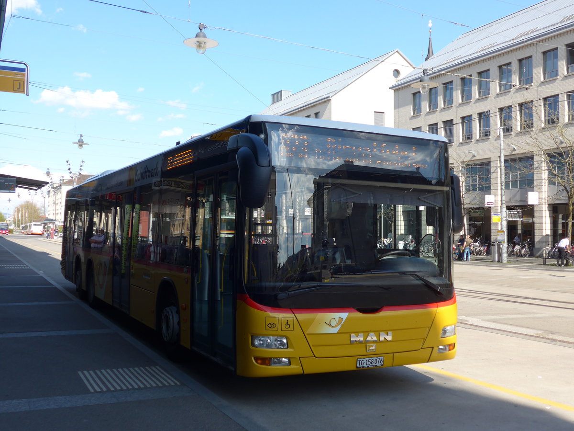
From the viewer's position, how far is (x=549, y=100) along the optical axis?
3631 cm

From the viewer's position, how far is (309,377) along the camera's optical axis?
263 inches

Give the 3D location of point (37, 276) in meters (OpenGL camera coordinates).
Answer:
(-8.68, -2.10, -20.84)

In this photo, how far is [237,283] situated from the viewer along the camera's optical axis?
17.8 feet

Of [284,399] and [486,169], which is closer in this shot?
[284,399]

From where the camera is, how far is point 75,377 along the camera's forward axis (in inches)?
259

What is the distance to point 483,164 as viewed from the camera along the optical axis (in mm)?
41656

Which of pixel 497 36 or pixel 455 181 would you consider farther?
pixel 497 36

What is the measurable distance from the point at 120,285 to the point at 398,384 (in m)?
5.11

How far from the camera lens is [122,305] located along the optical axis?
31.2 feet

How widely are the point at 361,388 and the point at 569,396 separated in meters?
2.02

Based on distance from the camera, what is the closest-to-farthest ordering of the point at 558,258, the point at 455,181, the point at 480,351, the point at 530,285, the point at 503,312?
the point at 455,181
the point at 480,351
the point at 503,312
the point at 530,285
the point at 558,258

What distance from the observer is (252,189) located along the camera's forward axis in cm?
496

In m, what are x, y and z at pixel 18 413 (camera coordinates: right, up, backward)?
(-2.36, -1.74, -5.29)

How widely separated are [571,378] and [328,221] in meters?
3.44

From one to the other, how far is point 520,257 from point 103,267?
107ft

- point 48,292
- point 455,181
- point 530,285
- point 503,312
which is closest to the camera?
point 455,181

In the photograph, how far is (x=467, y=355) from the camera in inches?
307

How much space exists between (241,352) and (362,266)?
1.36m

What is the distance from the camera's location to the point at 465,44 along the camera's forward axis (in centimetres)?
4562

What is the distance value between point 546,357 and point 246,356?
4.43 m

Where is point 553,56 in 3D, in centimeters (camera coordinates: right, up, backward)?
(1621, 967, -3650)

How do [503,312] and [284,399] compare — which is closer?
[284,399]
